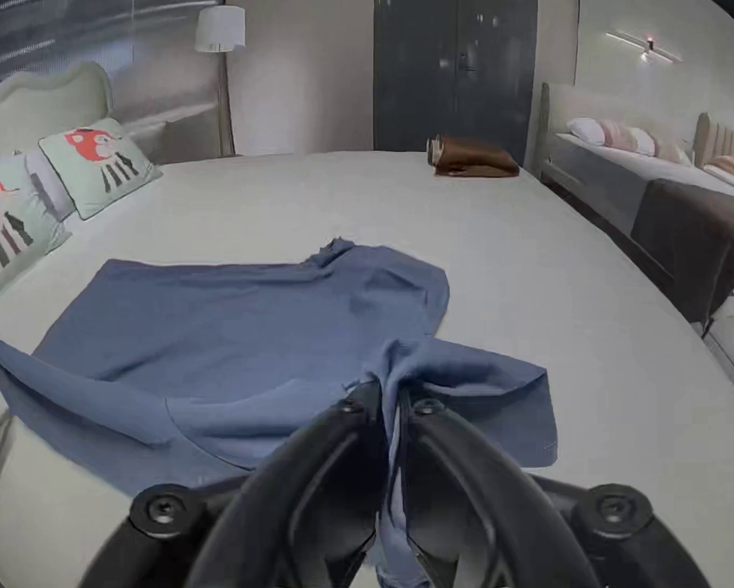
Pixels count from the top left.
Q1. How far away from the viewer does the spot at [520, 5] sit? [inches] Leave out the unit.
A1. 62.0

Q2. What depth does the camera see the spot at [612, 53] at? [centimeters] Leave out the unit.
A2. 161.7

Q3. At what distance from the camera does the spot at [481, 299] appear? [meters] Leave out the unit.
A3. 0.390

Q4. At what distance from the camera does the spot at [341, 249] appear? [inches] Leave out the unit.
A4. 18.1

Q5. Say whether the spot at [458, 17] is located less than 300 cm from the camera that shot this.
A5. yes

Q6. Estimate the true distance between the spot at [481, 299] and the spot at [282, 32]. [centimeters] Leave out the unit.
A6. 285.9

